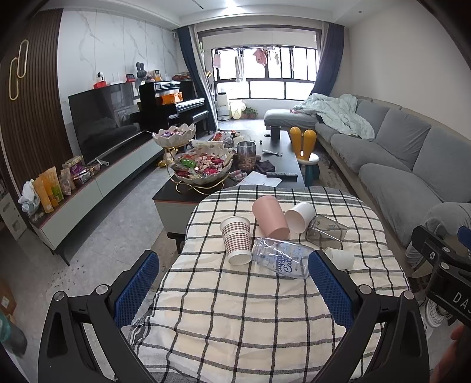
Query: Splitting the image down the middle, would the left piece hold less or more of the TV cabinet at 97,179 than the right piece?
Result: More
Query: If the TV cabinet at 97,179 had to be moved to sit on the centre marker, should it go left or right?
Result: Right
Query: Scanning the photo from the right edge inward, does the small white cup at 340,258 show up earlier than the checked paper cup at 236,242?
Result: Yes
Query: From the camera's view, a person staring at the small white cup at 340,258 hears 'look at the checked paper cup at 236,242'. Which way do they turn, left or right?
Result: Left
